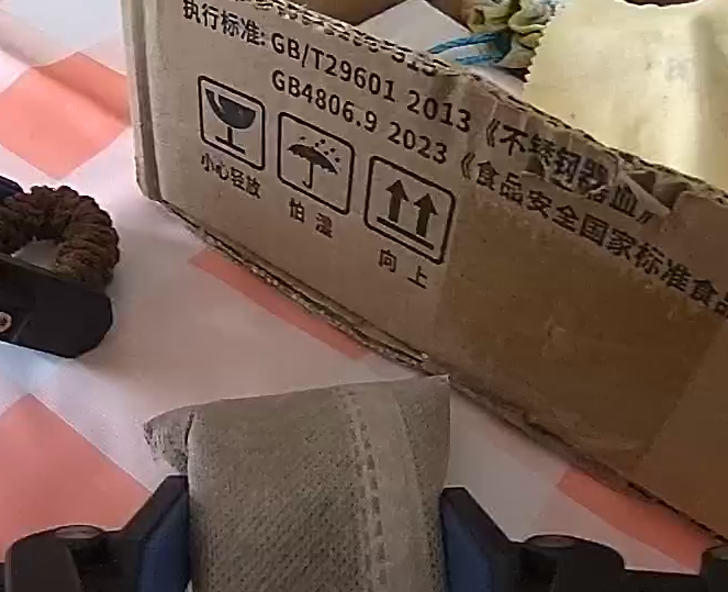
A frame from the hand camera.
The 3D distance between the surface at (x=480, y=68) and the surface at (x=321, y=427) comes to 14.1 centimeters.
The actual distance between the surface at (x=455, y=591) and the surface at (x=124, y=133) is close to 19.2 centimeters.
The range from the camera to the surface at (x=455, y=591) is 11.3 centimeters.
